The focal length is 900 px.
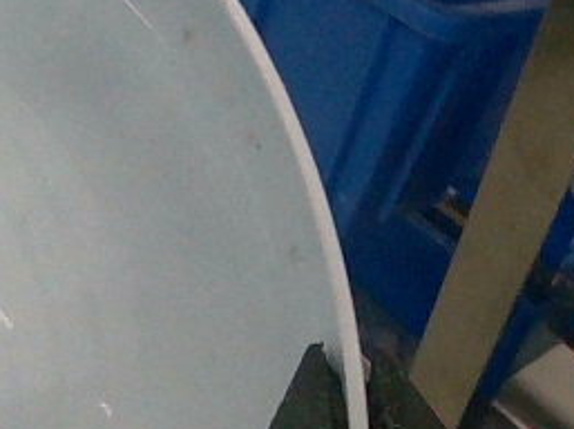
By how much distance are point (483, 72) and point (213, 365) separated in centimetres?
48.6

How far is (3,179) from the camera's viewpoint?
128 mm

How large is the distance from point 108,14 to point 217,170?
0.087ft

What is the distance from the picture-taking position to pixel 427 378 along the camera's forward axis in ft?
1.553

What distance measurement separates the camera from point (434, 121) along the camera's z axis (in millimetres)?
554

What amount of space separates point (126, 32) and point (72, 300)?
0.037m

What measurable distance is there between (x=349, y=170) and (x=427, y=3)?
0.126 m

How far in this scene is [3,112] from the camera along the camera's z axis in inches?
5.03

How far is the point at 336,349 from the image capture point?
91mm

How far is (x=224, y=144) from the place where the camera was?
10.6 cm

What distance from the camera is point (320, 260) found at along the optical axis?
90 millimetres

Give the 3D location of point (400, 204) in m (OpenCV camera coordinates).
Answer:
(0.074, -0.007, 0.591)

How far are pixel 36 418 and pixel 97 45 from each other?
51 millimetres

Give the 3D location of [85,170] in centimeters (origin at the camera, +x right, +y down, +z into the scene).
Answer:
(-2.7, -0.6, 12.1)

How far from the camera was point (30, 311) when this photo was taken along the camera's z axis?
0.408 ft

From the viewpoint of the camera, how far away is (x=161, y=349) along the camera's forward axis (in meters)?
0.115

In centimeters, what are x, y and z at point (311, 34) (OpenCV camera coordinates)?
(1.5, -11.2, 55.4)
